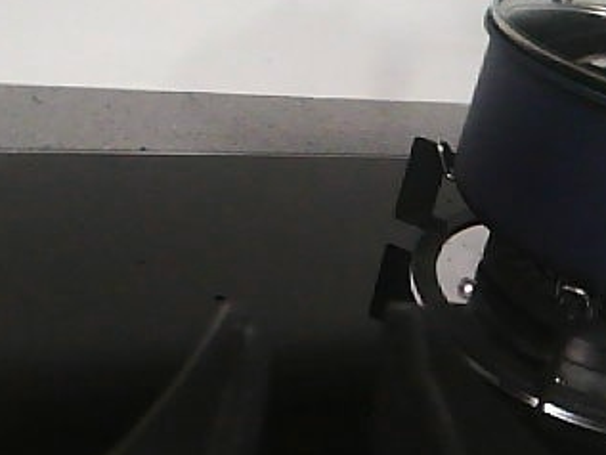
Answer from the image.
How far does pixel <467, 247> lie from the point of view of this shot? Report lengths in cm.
51.0 cm.
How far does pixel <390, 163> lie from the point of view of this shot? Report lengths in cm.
59.4 cm.
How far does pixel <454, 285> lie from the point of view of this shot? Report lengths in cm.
47.6 cm.
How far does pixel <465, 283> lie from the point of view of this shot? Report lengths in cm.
47.7 cm.
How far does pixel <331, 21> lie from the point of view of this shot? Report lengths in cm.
64.0 cm.
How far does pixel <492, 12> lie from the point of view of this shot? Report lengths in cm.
41.1 cm.
